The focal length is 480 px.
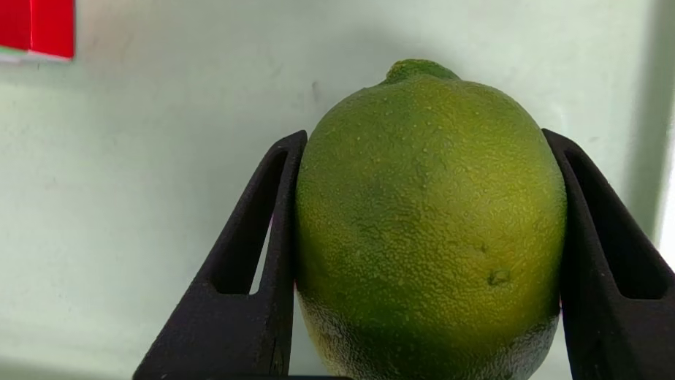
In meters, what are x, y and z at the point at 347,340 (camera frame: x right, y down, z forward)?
(0.002, 0.030, 0.095)

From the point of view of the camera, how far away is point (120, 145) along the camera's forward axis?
0.17 meters

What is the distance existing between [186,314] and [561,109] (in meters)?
0.12

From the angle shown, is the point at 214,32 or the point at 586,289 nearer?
the point at 586,289

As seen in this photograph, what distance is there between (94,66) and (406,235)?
0.13 metres

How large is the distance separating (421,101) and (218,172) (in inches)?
3.46

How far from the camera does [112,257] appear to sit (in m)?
0.17

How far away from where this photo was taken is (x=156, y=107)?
0.531 ft

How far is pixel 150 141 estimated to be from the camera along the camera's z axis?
163 millimetres

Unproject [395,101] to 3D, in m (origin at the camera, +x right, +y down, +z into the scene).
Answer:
(0.012, -0.018, 0.096)

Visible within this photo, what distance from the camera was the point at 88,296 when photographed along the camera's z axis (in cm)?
17.3

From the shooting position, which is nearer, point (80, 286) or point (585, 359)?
point (585, 359)

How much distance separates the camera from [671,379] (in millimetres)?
64

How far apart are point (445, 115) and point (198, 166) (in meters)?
0.10

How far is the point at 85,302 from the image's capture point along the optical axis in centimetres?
17.4

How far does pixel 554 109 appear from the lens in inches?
5.54

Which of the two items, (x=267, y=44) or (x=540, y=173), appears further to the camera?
(x=267, y=44)
